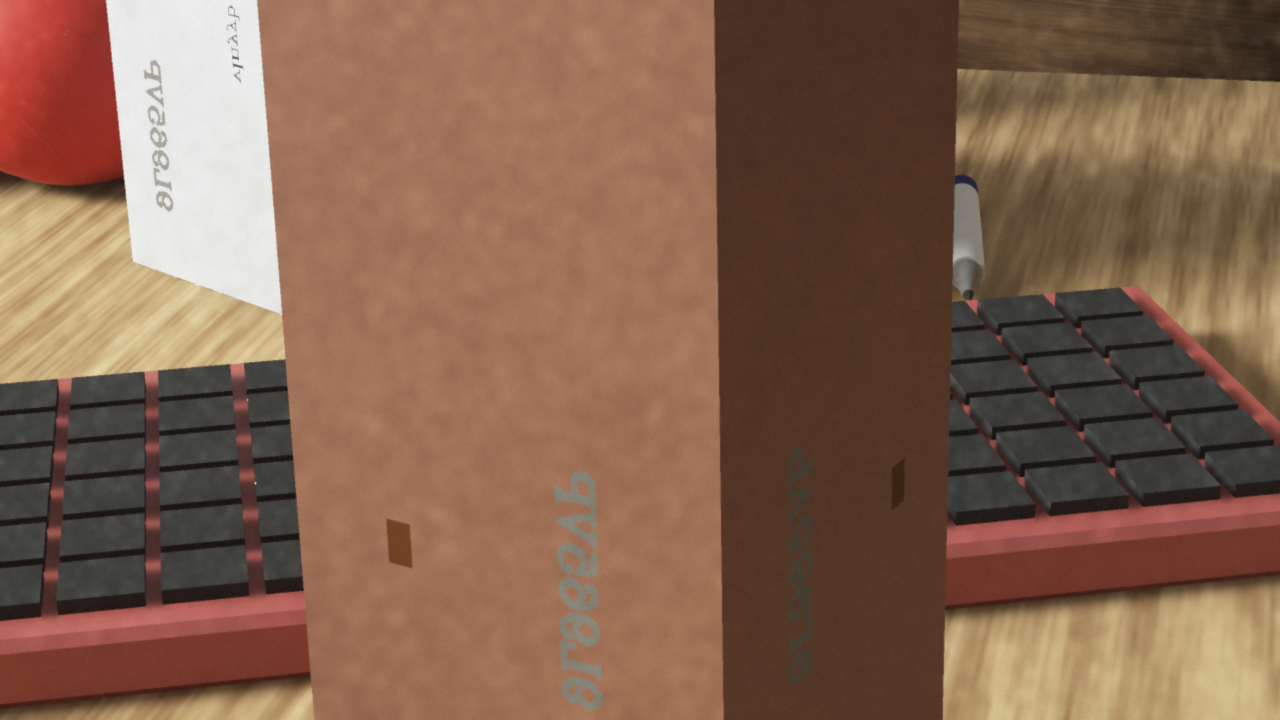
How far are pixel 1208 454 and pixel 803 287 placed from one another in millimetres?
216

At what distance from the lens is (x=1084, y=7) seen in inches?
123.45

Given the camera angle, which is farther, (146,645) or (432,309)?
(146,645)

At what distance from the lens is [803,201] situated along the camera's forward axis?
1.079ft

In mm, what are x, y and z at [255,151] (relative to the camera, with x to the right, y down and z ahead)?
(-96, -52, 646)

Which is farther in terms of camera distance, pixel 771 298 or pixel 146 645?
pixel 146 645

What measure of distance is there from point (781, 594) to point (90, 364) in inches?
12.88

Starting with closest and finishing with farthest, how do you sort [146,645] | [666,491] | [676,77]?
[676,77] < [666,491] < [146,645]

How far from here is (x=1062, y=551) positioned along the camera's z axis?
500 mm

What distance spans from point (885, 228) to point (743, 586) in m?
0.054

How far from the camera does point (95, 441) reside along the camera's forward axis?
0.548 meters

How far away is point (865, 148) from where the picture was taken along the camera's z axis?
0.342 meters

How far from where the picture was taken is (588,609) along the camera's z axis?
34.2 cm

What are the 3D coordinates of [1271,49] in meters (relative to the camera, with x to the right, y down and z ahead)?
(0.739, -0.363, 3.044)

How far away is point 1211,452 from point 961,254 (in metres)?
0.148

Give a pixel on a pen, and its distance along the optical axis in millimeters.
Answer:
(967, 238), 675 millimeters

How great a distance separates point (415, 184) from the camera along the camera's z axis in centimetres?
33.3

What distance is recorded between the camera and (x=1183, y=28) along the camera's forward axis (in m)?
3.086
